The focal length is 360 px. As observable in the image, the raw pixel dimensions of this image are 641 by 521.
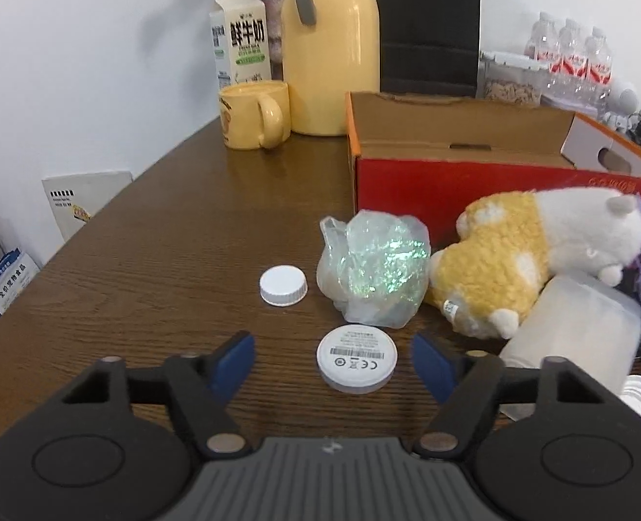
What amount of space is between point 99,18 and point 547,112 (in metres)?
0.96

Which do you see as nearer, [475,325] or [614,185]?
[475,325]

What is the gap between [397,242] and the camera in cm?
17.8

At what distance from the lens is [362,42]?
41.3cm

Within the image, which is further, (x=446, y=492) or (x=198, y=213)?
(x=198, y=213)

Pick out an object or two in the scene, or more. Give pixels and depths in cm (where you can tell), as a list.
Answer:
- white disc (357, 361): 17.4 cm
- white cap (284, 285): 22.3 cm
- crumpled clear bag (370, 268)

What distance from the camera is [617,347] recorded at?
126mm

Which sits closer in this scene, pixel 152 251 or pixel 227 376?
pixel 227 376

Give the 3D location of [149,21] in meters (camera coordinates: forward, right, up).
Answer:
(0.619, -0.393, 0.532)

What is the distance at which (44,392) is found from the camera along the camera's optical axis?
0.16 m

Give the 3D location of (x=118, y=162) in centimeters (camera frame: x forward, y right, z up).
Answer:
(85.6, -55.4, 26.2)

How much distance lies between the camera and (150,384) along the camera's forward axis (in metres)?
0.09

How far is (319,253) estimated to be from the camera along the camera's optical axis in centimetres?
26.3

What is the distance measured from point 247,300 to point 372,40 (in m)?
0.40

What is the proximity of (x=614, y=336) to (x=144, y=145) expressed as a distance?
962 millimetres

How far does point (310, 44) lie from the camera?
0.40 meters

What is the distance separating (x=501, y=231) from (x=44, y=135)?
121.3cm

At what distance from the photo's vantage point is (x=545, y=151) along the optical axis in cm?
42.0
